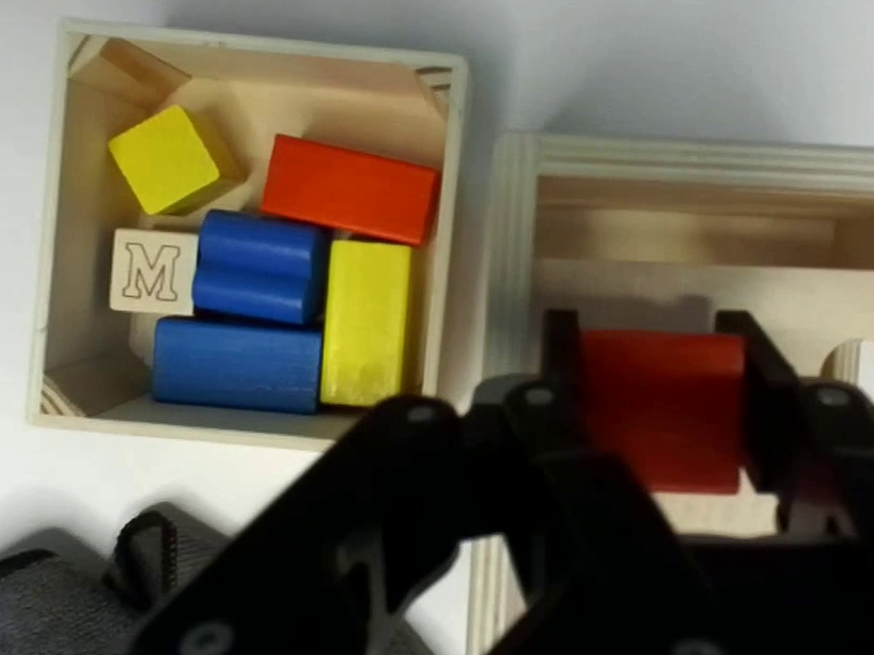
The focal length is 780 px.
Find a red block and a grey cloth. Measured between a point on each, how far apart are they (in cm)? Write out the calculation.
Red block: pixel (343, 188), depth ≈ 28.3 cm
Grey cloth: pixel (29, 608), depth ≈ 28.8 cm
Gap in the image plane ≈ 19.3 cm
Depth gap = 28.8 - 28.3 = 0.5 cm
Distance = √(gap in the image plane² + depth gap²) = √(19.3² + 0.5²) = 19.3 cm
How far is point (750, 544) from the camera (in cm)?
9.6
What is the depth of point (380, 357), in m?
0.285
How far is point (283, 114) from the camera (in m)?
0.311
